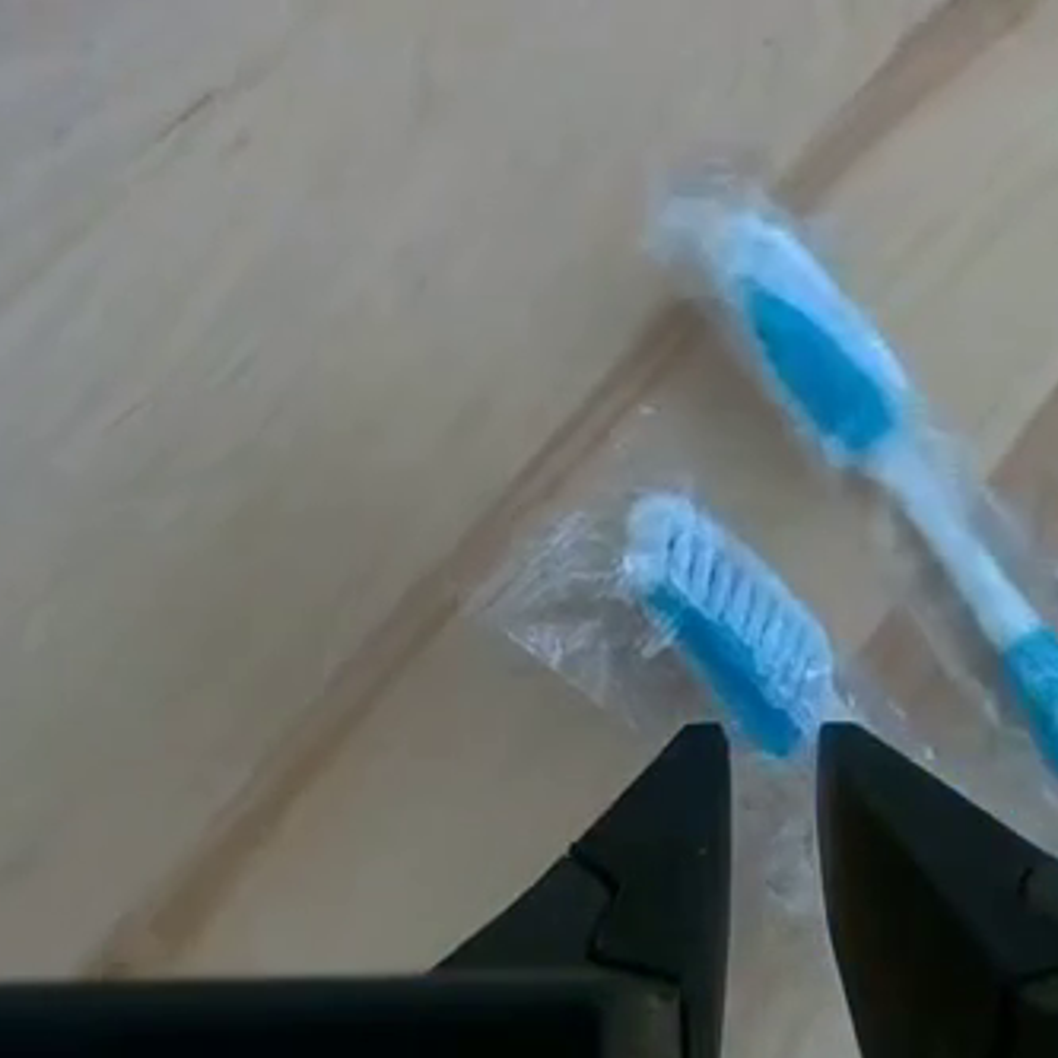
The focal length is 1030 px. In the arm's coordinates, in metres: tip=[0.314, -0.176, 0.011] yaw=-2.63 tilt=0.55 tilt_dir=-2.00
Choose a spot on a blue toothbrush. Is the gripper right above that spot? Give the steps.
Blue toothbrush: at (805, 332)
Going straight down, the gripper lands at: (711, 739)
Offset right in the picture ≈ 0.010 m
Offset up in the picture ≈ 0.047 m
Picture right, in the arm's axes = (cos(yaw), sin(yaw)) = (cos(-2.63), sin(-2.63)) = (-0.872, -0.490)
Picture up, in the arm's axes = (-sin(yaw), cos(yaw)) = (0.490, -0.872)
Move = offset right × picture right + offset up × picture up = 0.010 × (-0.872, -0.490) + 0.047 × (0.490, -0.872) = (0.014, -0.046) m
Target = tip + move = (0.314, -0.176) + (0.014, -0.046) = (0.328, -0.222) m
Distance to move = √(0.014² + (-0.046)²) = 0.048 m
Lined up (within 0.02 m)? 0.048 ≥ 0.02, so no
